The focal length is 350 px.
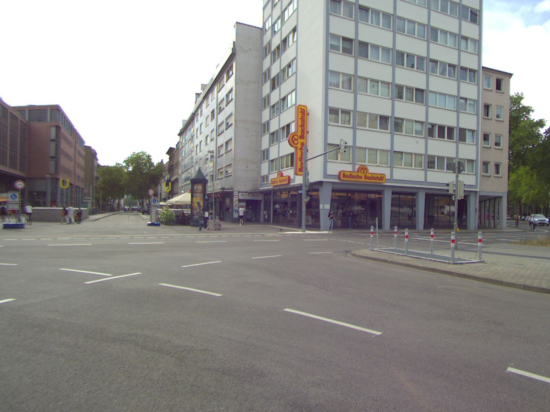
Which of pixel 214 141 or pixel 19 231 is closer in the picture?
pixel 19 231

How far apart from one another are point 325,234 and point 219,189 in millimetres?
19252

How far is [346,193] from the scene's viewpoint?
106 feet

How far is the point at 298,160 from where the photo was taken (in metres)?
29.2

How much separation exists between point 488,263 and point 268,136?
29.3 metres

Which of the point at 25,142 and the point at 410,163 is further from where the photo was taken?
the point at 25,142

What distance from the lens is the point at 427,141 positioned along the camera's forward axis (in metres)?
31.7

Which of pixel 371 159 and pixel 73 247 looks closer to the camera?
pixel 73 247

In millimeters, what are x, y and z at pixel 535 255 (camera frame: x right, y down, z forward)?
(10262, 1894, 13578)

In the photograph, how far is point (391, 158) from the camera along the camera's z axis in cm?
3019

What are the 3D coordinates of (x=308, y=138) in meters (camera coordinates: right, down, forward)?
(2.77, -5.39, 29.17)

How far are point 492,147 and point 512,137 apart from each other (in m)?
39.2

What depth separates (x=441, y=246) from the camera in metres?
16.8

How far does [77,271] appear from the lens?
25.9 feet

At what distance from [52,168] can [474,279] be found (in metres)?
76.7

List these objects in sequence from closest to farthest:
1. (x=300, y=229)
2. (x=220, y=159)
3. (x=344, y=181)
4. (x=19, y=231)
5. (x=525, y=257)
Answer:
(x=525, y=257)
(x=19, y=231)
(x=300, y=229)
(x=344, y=181)
(x=220, y=159)

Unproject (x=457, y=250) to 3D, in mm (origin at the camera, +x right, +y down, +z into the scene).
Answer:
(7851, 1857, 14917)

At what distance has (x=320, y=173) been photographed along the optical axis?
27461mm

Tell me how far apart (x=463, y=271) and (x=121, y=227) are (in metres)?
24.4

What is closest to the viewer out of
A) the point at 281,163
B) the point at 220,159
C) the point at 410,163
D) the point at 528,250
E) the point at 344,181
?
the point at 528,250

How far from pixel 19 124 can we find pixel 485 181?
78746 millimetres

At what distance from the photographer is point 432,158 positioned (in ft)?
105

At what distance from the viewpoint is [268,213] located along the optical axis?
38406 millimetres
